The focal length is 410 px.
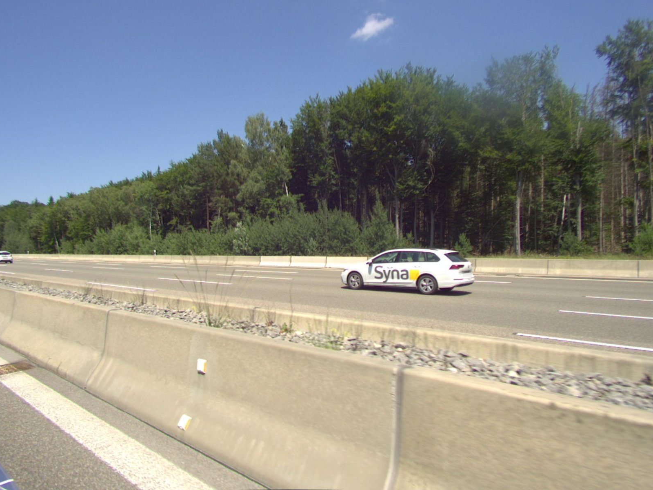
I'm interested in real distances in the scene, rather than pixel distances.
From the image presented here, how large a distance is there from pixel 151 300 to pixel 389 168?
50613mm

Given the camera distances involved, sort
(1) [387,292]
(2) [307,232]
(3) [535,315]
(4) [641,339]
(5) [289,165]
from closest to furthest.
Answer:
(4) [641,339]
(3) [535,315]
(1) [387,292]
(2) [307,232]
(5) [289,165]

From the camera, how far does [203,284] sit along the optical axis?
17.6m

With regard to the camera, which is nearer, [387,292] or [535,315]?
[535,315]

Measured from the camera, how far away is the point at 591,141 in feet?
147

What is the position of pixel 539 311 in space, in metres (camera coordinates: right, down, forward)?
(4.90, 1.49, 9.83)

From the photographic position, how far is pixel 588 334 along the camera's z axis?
23.6ft

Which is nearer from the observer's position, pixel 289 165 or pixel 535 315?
pixel 535 315

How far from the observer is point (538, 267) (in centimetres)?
1139

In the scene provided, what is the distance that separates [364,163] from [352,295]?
169 feet

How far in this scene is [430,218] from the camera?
61.9 metres

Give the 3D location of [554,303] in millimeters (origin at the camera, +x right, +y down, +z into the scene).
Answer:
(6023, 1503, 11345)

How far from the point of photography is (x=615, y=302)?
11373 mm

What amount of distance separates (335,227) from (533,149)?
23.4 m

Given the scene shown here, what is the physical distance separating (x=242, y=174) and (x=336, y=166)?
665 inches

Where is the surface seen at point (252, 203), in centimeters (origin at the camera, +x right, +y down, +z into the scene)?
(-1403, -765, 7591)

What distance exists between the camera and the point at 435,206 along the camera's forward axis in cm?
6078

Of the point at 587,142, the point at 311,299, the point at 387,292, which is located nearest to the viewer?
the point at 311,299

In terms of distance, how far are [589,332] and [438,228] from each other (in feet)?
207

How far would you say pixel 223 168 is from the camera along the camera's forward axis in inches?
2665

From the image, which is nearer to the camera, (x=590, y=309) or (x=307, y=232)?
(x=590, y=309)

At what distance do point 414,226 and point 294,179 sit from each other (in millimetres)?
22040

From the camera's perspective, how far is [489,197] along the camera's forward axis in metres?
59.5
